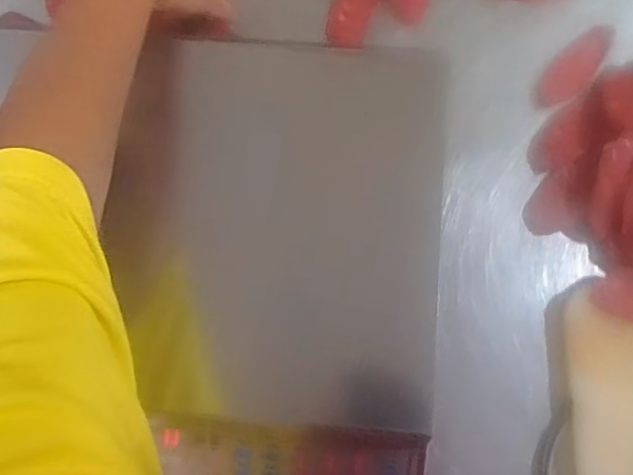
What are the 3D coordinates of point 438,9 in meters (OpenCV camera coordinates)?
(0.112, -0.209, 0.510)

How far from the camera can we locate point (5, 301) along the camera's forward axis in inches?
10.10

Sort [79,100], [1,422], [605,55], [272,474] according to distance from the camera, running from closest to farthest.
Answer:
[1,422] < [79,100] < [272,474] < [605,55]

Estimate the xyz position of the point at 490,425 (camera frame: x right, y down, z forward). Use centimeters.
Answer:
(13.8, 14.9, 45.5)

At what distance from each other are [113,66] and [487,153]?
0.30 metres

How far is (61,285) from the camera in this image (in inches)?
10.77

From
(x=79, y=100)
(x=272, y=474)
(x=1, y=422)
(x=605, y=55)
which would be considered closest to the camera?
(x=1, y=422)

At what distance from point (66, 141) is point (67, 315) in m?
0.12

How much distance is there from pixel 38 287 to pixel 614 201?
0.40m

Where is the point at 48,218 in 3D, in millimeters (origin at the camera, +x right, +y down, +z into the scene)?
(-129, -10, 289)

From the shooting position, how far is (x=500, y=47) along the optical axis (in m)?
0.50

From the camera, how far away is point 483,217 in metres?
0.48

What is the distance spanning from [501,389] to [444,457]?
0.07 m

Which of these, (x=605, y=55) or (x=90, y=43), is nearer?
(x=90, y=43)

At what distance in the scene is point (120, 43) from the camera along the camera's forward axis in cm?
36.9

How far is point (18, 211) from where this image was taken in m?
0.28

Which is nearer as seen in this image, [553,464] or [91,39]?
[91,39]

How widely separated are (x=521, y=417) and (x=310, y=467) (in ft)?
0.57

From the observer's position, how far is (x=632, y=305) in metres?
0.43

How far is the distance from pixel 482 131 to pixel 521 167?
0.05 metres

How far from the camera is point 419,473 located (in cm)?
38.1

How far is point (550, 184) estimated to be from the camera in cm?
47.2

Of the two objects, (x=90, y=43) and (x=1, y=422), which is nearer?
(x=1, y=422)
